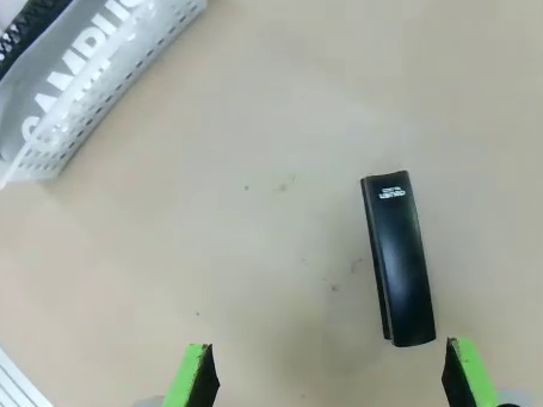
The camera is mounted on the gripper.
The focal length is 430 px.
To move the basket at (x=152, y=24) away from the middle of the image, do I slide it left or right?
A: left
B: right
A
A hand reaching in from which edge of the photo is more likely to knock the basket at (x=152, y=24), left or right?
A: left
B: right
A
